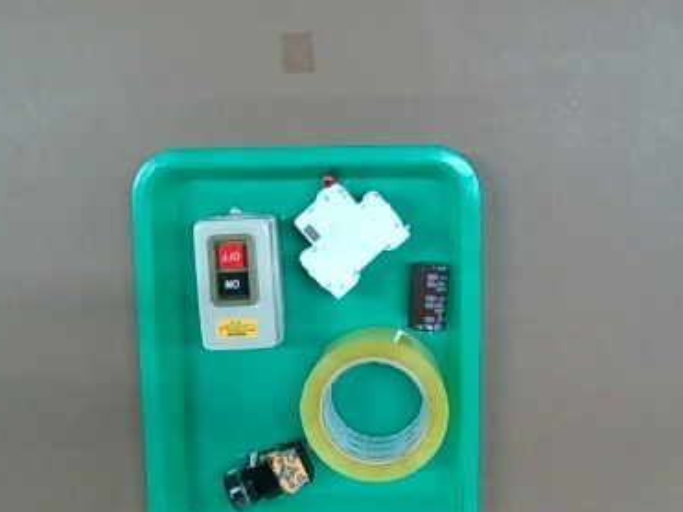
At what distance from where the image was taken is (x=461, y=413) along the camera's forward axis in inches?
21.62

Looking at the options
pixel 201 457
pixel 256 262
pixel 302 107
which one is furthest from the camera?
pixel 201 457

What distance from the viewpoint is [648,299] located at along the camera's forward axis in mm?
554

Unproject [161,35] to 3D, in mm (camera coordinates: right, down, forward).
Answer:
(-139, -170, 561)

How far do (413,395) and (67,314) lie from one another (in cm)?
29.2

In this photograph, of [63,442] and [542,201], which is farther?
[63,442]

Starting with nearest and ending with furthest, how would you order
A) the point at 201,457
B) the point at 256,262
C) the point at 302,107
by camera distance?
the point at 256,262 → the point at 302,107 → the point at 201,457

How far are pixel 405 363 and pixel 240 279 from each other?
0.137m

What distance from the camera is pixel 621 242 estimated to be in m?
0.551

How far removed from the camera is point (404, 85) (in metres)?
0.551

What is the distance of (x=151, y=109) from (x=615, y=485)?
0.482 m

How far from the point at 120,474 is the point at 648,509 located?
0.443m

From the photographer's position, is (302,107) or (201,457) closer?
(302,107)

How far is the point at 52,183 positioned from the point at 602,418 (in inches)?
19.03

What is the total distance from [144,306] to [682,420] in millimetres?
438

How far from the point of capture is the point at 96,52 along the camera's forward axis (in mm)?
566

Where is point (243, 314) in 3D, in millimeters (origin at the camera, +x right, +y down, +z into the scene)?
(-72, 43, 529)

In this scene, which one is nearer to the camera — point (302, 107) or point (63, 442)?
point (302, 107)

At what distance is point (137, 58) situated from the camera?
56.4cm

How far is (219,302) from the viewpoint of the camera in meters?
0.528

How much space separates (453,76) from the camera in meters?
0.547

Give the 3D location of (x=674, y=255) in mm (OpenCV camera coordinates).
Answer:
(261, -1, 549)

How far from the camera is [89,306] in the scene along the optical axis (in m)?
0.590
